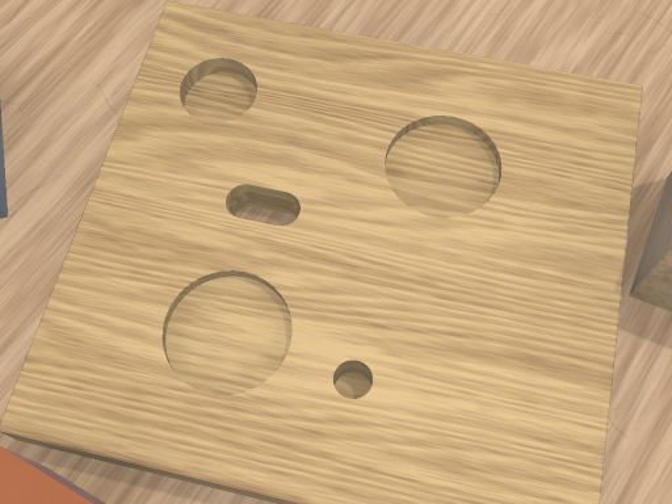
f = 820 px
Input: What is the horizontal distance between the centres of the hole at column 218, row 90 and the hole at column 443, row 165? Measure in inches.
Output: 3.2 inches
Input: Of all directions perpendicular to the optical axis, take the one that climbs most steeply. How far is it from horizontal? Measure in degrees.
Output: 23 deg
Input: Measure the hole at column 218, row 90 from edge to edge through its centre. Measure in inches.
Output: 1.1 inches
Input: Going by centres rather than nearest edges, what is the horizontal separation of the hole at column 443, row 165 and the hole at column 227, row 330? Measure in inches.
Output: 3.5 inches
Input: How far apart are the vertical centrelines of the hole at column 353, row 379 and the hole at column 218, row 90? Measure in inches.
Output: 4.4 inches
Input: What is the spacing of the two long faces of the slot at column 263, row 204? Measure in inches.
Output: 0.5 inches
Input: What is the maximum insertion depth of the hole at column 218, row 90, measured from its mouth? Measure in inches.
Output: 0.3 inches
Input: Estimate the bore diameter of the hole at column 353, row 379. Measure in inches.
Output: 0.5 inches
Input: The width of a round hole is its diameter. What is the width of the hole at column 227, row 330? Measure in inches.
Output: 1.6 inches
